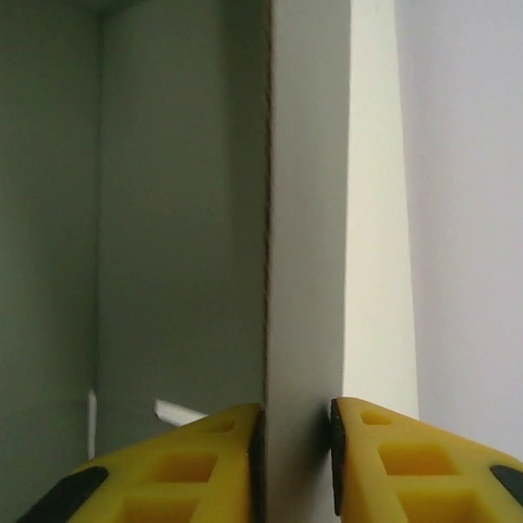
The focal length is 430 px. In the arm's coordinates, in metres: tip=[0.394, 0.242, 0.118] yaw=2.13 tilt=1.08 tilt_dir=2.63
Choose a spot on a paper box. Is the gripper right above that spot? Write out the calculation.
Paper box: pixel (304, 218)
Where the gripper would land: (52, 362)
Error right in the picture ≈ -0.012 m (as if seen from straight overhead; perspective puts the point's pixel right of the landing spot)
Error up in the picture ≈ 0.044 m
Picture right, in the arm's axes = (cos(yaw), sin(yaw)) = (cos(2.13), sin(2.13)) = (-0.531, 0.848)
Picture up, in the arm's axes = (-sin(yaw), cos(yaw)) = (-0.848, -0.531)
Move = error right · picture right + error up · picture up = -0.012 · (-0.531, 0.848) + 0.044 · (-0.848, -0.531) = (-0.031, -0.034) m
Goal = tip + move = (0.394, 0.242) + (-0.031, -0.034) = (0.363, 0.208) m
Length of the move = √((-0.031)² + (-0.034)²) = 0.046 m
Lined up (within 0.02 m)? 0.046 ≥ 0.02, so no
